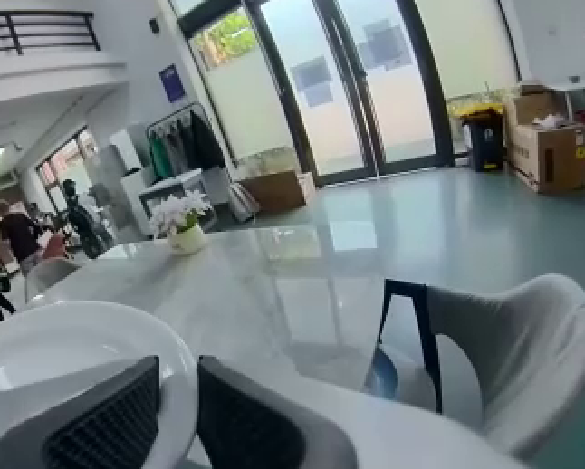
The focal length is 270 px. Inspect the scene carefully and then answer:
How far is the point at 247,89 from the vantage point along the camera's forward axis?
3.144 meters

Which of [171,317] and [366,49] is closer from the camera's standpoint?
[171,317]

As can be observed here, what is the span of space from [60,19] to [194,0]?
1867 mm

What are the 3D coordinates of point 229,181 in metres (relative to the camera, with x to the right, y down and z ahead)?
(-0.727, -0.630, 3.191)

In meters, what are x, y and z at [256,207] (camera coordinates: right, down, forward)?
(-0.411, -0.318, 3.231)

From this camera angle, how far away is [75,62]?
2.171m

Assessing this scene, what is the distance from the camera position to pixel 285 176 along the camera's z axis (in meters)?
2.986

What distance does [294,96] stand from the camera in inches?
121.57

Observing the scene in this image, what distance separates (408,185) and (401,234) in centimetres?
94.6

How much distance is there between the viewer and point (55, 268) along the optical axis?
3.293 ft

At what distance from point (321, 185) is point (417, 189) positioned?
1140 millimetres

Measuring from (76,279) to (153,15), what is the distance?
3.510 m

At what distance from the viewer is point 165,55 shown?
2.781 m

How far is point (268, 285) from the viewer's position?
57.3 centimetres

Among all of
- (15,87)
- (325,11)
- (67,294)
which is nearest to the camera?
(67,294)

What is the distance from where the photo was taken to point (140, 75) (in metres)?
2.943

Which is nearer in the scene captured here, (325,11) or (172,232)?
(172,232)

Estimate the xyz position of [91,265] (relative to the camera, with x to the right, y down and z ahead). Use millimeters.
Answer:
(-833, 143, 940)

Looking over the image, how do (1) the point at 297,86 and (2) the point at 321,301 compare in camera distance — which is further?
(1) the point at 297,86

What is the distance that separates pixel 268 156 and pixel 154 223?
2878mm

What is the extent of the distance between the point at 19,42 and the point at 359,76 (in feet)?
12.759

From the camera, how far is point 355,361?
36.5 centimetres

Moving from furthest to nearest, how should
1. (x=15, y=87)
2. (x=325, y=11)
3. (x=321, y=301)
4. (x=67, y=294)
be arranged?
(x=325, y=11)
(x=15, y=87)
(x=67, y=294)
(x=321, y=301)
